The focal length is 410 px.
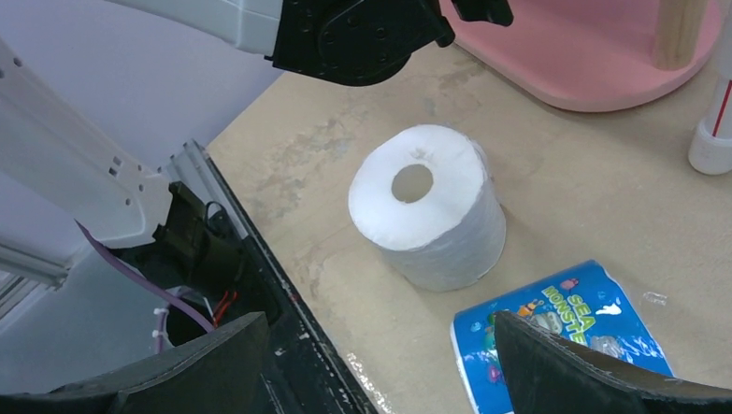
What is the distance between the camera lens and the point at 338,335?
15.72 inches

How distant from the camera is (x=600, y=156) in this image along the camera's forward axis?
36.5 cm

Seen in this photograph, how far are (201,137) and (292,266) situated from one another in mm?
359

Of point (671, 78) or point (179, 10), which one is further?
point (671, 78)

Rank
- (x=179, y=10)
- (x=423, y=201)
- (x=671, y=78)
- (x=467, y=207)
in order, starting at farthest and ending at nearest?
(x=671, y=78)
(x=423, y=201)
(x=467, y=207)
(x=179, y=10)

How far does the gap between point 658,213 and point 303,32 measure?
1.017 ft

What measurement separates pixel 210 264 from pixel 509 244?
0.306 meters

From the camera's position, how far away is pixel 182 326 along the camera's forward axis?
1.593 ft

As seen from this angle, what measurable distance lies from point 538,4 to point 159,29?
506mm

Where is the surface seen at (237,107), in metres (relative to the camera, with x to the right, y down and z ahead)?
(-0.219, -0.171, 0.708)

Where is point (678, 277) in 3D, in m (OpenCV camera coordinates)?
(0.235, 0.053, 0.292)

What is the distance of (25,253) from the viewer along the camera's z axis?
2.089 feet

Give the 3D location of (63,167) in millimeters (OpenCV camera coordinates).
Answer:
(-211, -27, 290)

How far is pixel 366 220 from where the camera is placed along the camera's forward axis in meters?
0.320

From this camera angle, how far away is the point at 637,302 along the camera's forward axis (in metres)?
0.296

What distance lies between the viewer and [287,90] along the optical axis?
2.125ft

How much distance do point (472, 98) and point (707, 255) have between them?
0.900ft

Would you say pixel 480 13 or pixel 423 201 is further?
pixel 423 201

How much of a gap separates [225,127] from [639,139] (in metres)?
0.617

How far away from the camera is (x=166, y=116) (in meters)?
0.655

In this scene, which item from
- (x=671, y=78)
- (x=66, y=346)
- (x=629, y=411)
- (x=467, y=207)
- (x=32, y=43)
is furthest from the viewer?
(x=66, y=346)

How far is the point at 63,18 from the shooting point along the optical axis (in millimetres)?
521

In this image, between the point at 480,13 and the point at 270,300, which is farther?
the point at 270,300
